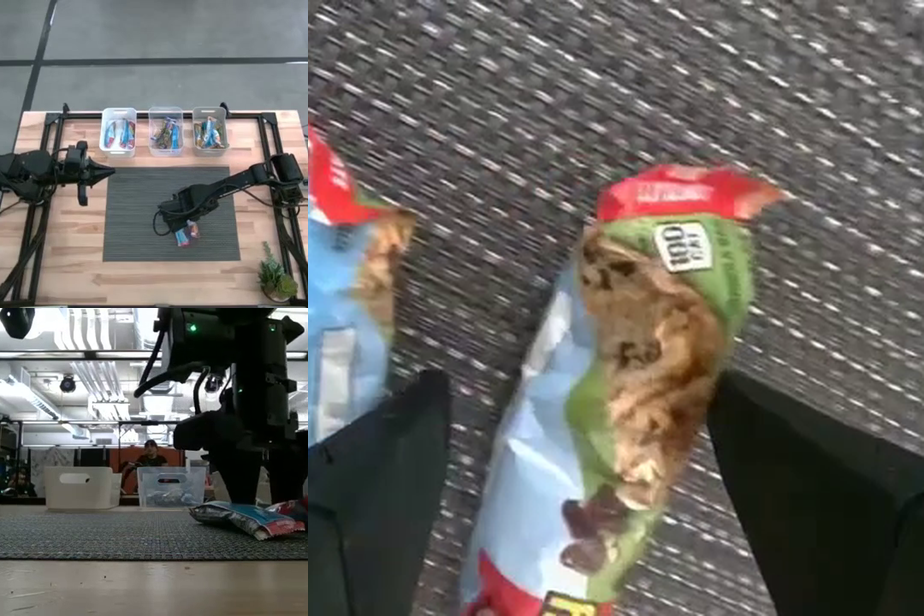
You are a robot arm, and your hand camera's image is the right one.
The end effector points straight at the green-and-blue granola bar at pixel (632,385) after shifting 5 millimeters right and 11 millimeters up.
